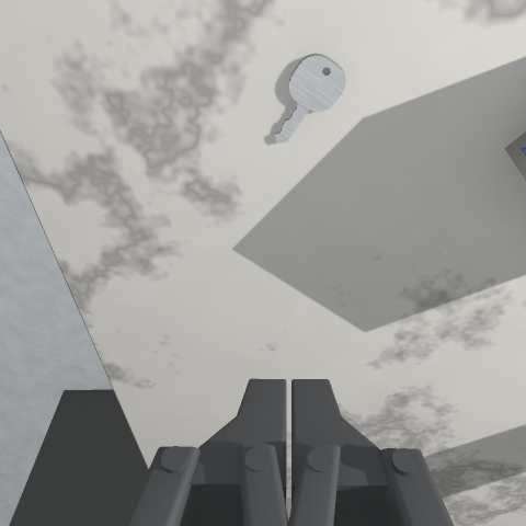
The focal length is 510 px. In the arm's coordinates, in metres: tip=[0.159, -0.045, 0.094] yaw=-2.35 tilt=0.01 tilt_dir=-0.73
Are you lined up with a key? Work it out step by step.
Key: pixel (312, 90)
Going straight down, the gripper lands at: (290, 89)
Gap right in the image ≈ 0.011 m
Gap up in the image ≈ -0.001 m
Image right, in the arm's axes = (cos(yaw), sin(yaw)) = (cos(-2.35), sin(-2.35)) = (-0.703, -0.711)
Image up, in the arm's axes = (-sin(yaw), cos(yaw)) = (0.711, -0.703)
Move = gap right * image right + gap up * image up = 0.011 * (-0.703, -0.711) + (-0.001) * (0.711, -0.703) = (-0.008, -0.007) m
Target = tip + move = (0.159, -0.045) + (-0.008, -0.007) = (0.151, -0.052) m
Distance to move = sqrt((-0.008)^2 + (-0.007)^2) = 0.011 m
Lined up (within 0.02 m)? 0.011 < 0.02, so yes
